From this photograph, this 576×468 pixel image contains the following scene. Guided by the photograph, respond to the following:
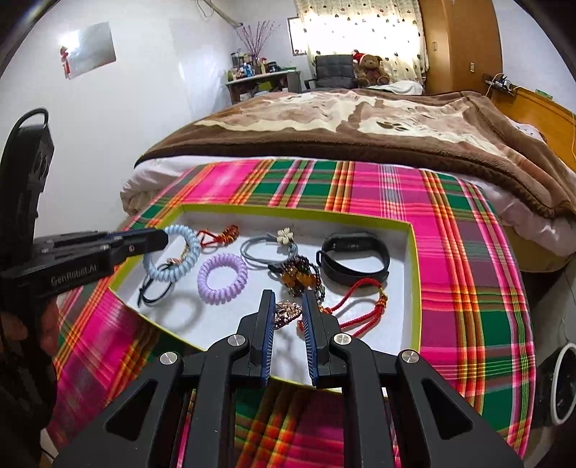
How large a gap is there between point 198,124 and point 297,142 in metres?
0.56

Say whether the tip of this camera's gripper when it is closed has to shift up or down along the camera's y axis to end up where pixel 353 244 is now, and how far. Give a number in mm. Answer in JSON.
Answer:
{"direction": "up", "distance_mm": 34}

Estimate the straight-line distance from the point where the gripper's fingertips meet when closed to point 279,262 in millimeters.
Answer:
79

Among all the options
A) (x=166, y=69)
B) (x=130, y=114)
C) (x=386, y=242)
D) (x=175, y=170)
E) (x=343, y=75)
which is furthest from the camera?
(x=343, y=75)

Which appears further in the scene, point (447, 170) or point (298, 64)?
point (298, 64)

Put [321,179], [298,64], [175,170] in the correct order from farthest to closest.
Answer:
[298,64]
[175,170]
[321,179]

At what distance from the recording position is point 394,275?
0.18 meters

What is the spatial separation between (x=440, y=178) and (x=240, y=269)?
0.32 m

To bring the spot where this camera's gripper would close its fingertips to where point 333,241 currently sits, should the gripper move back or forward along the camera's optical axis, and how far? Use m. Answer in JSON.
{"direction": "forward", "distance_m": 0.071}

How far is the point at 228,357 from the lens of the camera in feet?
0.22

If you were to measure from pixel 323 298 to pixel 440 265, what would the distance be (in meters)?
0.12

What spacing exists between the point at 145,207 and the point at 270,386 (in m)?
0.37

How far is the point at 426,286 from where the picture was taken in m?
0.17

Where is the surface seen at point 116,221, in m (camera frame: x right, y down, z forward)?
(-1.123, -0.132, 1.141)

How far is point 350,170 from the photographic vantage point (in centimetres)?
32.4

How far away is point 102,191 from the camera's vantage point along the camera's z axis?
3.302ft

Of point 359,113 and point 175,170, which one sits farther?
point 359,113

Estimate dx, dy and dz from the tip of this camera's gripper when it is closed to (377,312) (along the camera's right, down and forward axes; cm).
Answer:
(7.0, 1.8, 2.7)

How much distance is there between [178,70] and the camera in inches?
51.05

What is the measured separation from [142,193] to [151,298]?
24.69 inches

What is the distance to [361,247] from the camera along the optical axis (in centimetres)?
20.0

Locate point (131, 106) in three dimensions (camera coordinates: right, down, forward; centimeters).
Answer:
(-107.0, -93.4, 102.7)

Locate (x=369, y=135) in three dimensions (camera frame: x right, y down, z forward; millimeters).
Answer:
(243, -310, 561)

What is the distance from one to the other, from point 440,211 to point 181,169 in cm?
63.1

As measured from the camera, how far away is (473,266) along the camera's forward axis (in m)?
0.17

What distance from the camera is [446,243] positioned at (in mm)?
193

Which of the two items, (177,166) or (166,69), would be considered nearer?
(177,166)
